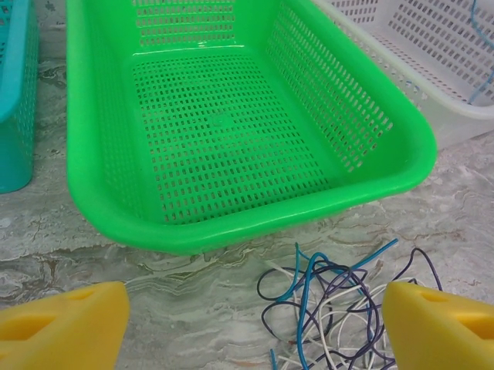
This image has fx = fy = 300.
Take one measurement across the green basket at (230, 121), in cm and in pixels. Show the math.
Physical span ≈ 26.5 cm
Edge pixels: (68, 127), (428, 127)
Span in pixels = 428 − 68 = 360 px
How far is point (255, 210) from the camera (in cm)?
17.8
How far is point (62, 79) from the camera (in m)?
0.376
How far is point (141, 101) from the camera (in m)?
0.359
